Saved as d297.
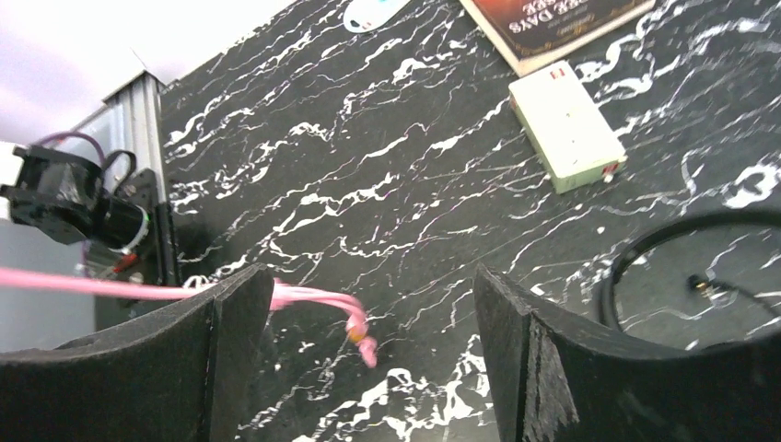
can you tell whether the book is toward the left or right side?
right
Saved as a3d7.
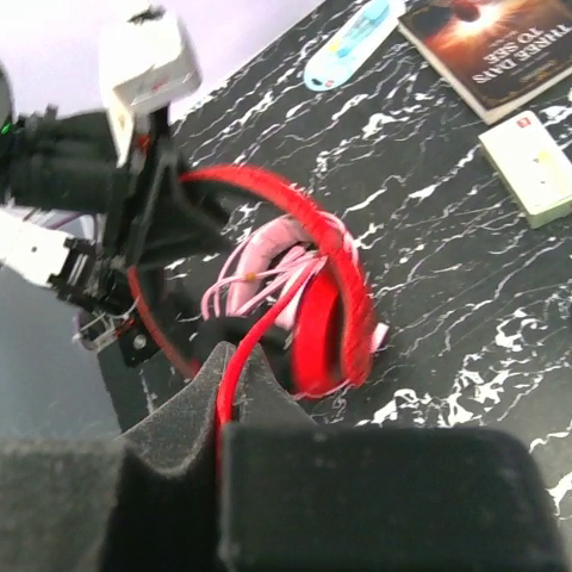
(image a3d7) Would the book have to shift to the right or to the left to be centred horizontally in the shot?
left
